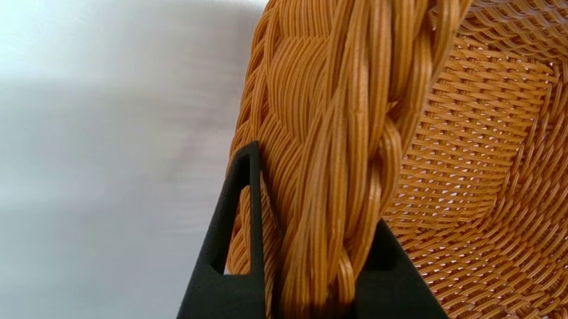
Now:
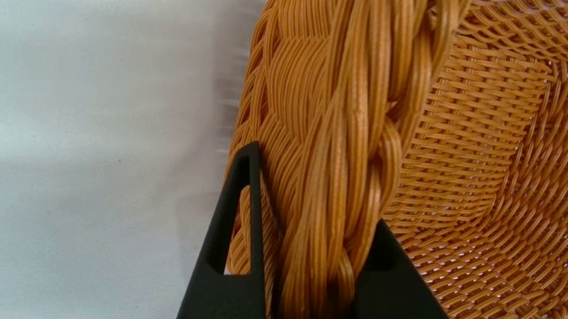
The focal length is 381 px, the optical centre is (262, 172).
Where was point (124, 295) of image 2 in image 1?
out of view
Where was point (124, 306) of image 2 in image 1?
out of view
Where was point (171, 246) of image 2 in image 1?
[139, 280]
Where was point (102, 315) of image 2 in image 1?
out of view
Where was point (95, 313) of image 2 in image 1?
out of view
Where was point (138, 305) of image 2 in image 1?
out of view
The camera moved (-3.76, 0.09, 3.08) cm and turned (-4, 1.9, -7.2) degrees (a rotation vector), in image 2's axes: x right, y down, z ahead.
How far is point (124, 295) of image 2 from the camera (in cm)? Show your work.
Match in image 1: out of view, so can't triangulate
Estimated depth ≈ 17.3 cm
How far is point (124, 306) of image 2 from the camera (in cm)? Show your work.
Match in image 1: out of view, so can't triangulate
Estimated depth ≈ 17.5 cm
